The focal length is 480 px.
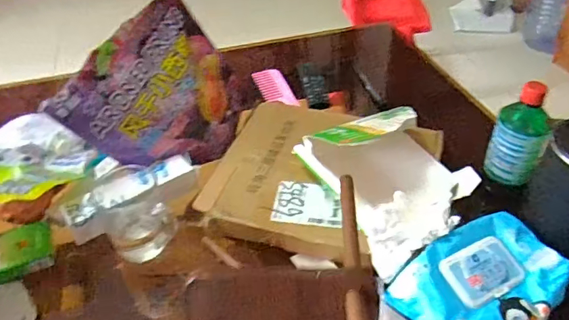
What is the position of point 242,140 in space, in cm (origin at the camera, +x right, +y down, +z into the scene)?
(-6.6, -3.1, 76.7)

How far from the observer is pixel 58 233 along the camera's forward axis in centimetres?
70.8

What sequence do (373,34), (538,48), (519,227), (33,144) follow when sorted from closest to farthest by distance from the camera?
(519,227), (33,144), (373,34), (538,48)

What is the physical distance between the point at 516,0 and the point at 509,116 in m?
1.931

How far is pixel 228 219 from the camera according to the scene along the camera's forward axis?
0.638 meters

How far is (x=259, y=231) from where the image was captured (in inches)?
24.84

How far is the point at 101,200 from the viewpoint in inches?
26.56

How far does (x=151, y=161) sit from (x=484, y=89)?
1.837m

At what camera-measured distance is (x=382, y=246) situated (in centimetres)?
58.1

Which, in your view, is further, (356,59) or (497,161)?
(356,59)

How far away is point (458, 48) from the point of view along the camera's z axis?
216.0 cm

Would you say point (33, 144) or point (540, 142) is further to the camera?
point (33, 144)

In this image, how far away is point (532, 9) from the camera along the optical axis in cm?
200.3

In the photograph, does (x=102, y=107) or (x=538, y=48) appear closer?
(x=102, y=107)

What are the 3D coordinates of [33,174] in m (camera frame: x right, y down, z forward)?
(-0.351, 0.020, 0.701)

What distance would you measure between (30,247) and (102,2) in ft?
7.187

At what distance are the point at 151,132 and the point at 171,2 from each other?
197mm

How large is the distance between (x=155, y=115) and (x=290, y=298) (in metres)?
0.473

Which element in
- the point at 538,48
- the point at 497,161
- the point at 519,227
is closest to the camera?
the point at 519,227

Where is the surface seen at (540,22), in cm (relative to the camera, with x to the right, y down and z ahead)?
(110.9, -59.6, 200.6)

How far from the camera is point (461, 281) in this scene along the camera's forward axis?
52.5cm

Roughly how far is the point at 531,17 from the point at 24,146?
205.5 centimetres

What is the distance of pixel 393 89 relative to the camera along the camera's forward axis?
1.110 m
